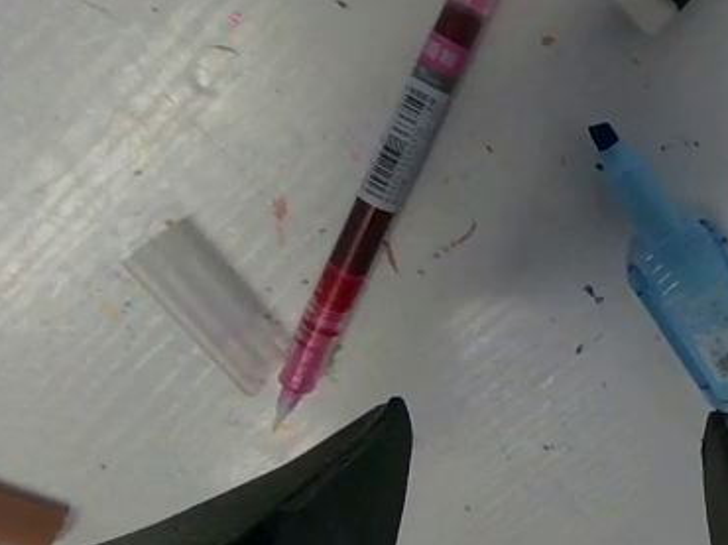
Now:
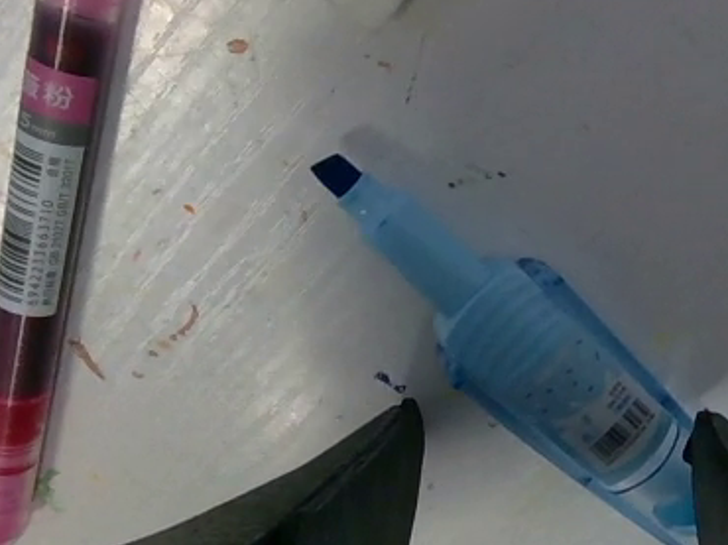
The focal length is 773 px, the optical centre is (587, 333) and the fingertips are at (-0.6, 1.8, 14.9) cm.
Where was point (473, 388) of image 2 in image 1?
[648, 300]
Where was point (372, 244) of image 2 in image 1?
[614, 187]
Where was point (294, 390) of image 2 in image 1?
[525, 293]
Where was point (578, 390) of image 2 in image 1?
[718, 318]
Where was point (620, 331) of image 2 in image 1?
out of view
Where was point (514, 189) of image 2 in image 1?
[704, 157]
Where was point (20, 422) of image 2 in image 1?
[344, 293]
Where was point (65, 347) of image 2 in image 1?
[381, 244]
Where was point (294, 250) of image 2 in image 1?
[549, 186]
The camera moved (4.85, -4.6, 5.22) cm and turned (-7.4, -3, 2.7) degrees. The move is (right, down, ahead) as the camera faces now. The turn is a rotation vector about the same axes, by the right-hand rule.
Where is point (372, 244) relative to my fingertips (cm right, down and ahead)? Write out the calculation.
Same point in image 1: (614, 187)
Lens distortion: small
Without the rotation = (614, 187) rotated by (7.4, 3, -2.7) degrees = (647, 78)
Shift in x = 647 - 372 = 275 px
Pixels from centre = 647 - 587 = 60 px
Depth = (focal length * move right - pixels from centre * move ahead) / shift = (773 * 4.85 - 60 * 5.22) / 275 = (3749.05 - 313.2) / 275 = 3435.85 / 275 = 12.5 cm
Right of the camera = (x - centre x) * depth / focal length = (372 - 587) * 12.5 / 773 = -3.5 cm
Down from the camera = (y - centre y) * depth / focal length = (244 - 333) * 12.5 / 773 = -1.4 cm
From the fingertips = (right, down, depth) - fingertips = (-3.5, -1.4, 12.5) - (-0.6, 1.8, 14.9) = (-2.9, -3.2, -2.4) cm
Between the fingers? no
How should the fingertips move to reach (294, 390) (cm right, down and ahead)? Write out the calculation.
Same point in image 1: (525, 293)
Lens distortion: small
Without the rotation = (525, 293) rotated by (7.4, 3, -2.7) degrees = (561, 194)
Shift in x = 561 - 294 = 267 px
Pixels from centre = 561 - 587 = -26 px
Depth = (focal length * move right - pixels from centre * move ahead) / shift = (773 * 4.85 - (-26) * 5.22) / 267 = (3749.05 - (-135.72)) / 267 = 3884.77 / 267 = 14.5 cm
Right of the camera = (x - centre x) * depth / focal length = (294 - 587) * 14.5 / 773 = -5.5 cm
Down from the camera = (y - centre y) * depth / focal length = (390 - 333) * 14.5 / 773 = 1.1 cm
From the fingertips = (right, down, depth) - fingertips = (-5.5, 1.1, 14.5) - (-0.6, 1.8, 14.9) = (-4.9, -0.7, -0.4) cm
Between the fingers? maybe
